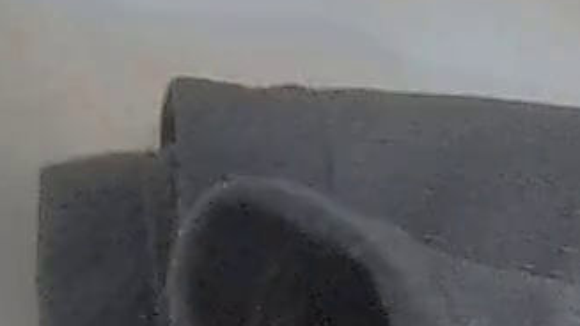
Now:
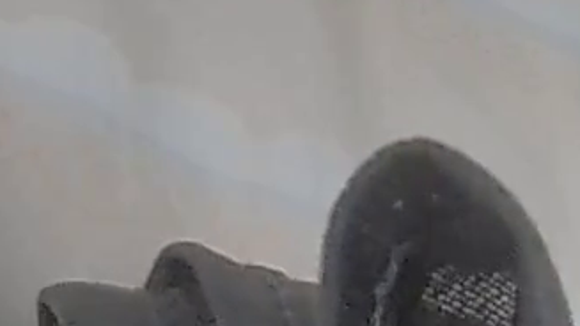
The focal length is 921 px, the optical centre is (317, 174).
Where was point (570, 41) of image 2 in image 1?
out of view
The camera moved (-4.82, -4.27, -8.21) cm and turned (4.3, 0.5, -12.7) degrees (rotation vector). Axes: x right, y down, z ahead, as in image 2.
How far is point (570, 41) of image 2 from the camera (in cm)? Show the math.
Match in image 1: out of view, so can't triangulate
Depth by eye: about 23.6 cm
